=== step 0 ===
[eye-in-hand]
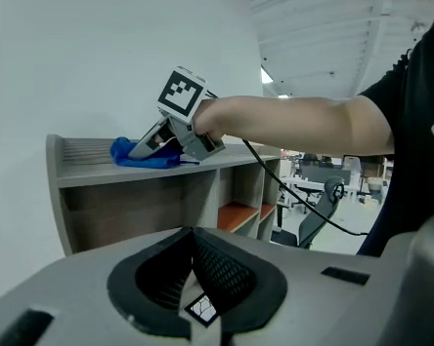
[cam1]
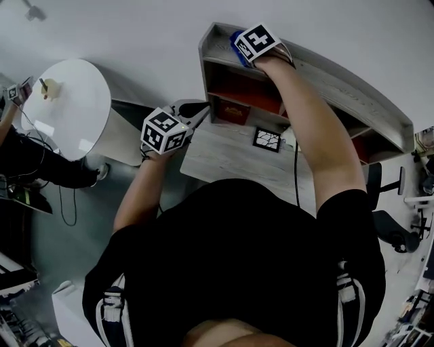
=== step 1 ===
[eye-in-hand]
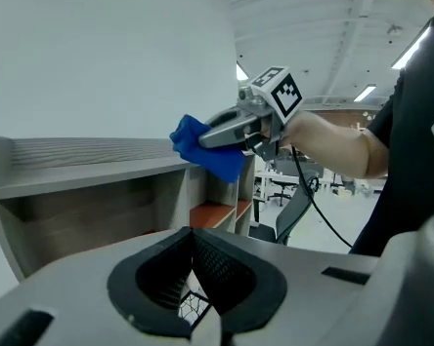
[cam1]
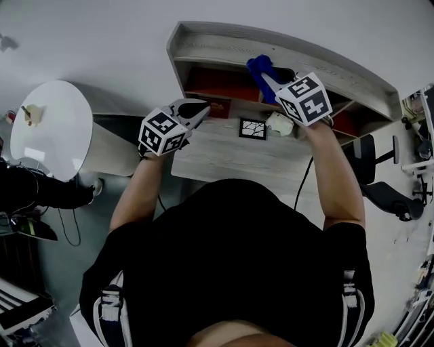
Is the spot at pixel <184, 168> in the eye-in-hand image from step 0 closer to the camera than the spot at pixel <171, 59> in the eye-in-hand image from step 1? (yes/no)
yes
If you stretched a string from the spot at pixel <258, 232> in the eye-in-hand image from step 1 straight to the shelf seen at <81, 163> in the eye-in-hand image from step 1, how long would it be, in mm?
1354 millimetres
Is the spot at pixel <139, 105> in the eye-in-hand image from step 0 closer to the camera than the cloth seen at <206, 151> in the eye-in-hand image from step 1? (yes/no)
no
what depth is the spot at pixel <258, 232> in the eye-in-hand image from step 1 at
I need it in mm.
1282 millimetres
